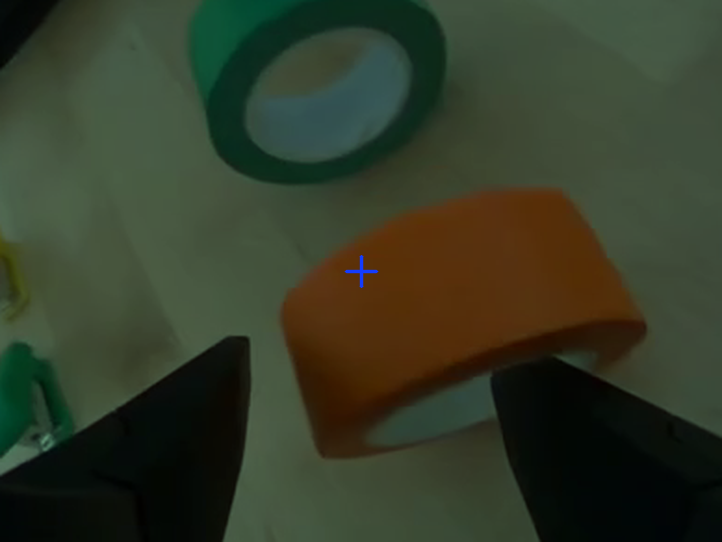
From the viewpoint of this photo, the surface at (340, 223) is 17.1 cm away.
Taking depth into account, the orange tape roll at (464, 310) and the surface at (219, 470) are 4.1 cm apart.
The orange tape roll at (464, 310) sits 8.6 cm from the camera.
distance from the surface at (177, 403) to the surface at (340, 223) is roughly 10.1 cm
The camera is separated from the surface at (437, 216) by 9.5 cm.
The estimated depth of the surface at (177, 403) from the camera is 7.5 cm.
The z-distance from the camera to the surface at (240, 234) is 18.6 cm.
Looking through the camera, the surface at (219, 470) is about 8.5 cm away.
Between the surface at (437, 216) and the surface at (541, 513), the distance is 4.7 cm.
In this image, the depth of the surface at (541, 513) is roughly 9.1 cm.
